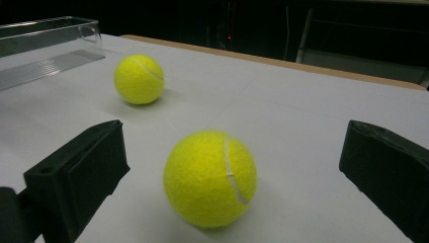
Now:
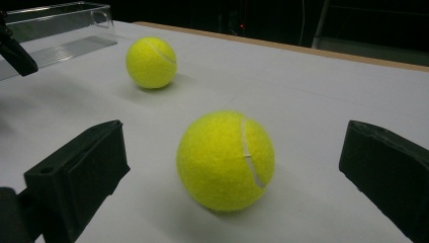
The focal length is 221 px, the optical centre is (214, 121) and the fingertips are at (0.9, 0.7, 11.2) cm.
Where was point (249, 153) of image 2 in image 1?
[232, 172]
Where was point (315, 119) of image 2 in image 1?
[298, 134]
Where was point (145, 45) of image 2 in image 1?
[133, 62]
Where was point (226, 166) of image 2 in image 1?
[210, 185]
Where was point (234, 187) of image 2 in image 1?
[217, 205]
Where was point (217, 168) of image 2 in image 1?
[201, 187]
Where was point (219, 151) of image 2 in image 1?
[203, 171]
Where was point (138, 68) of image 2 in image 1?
[125, 85]
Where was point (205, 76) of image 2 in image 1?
[193, 91]
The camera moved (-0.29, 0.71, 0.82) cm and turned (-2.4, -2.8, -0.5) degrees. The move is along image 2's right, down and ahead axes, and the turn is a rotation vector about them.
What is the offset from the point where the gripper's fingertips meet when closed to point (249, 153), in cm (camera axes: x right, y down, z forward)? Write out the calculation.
Match in image 1: (232, 172)
Lens distortion: small
Corrected for the turn = (232, 172) rotated by (2.4, 2.8, 0.5) degrees = (242, 163)
Disparity in y = 163 - 153 = 10 px
Pixels from centre = 163 - 121 = 42 px
Depth = (focal length · move down - pixels from centre · move ahead) / disparity = (221 · 0.71 - 42 · 0.82) / 10 = (156.91 - 34.44) / 10 = 122.47 / 10 = 12.2 cm
Right of the camera = (x - centre x) · depth / focal length = (249 - 214) · 12.2 / 221 = 1.9 cm
Down from the camera = (y - centre y) · depth / focal length = (153 - 121) · 12.2 / 221 = 1.8 cm
From the fingertips = (right, down, depth) - fingertips = (1.9, 1.8, 12.2) - (0.9, 0.7, 11.2) = (1.0, 1.1, 1.0) cm
Is that point where the fingertips would close? maybe
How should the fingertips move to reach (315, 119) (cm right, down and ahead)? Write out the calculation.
Match in image 1: (298, 134)
Lens distortion: small
Corrected for the turn = (298, 134) rotated by (2.4, 2.8, 0.5) degrees = (310, 126)
Disparity in y = 126 - 119 = 7 px, too small to triangulate
Depth ≈ 24.1 cm
Right of the camera = (x - centre x) · depth / focal length = (315 - 214) · 24.1 / 221 = 11.0 cm
Down from the camera = (y - centre y) · depth / focal length = (119 - 121) · 24.1 / 221 = -0.2 cm
From the fingertips = (right, down, depth) - fingertips = (11.0, -0.2, 24.1) - (0.9, 0.7, 11.2) = (10.1, -0.9, 12.9) cm
Is that point where the fingertips would close? no
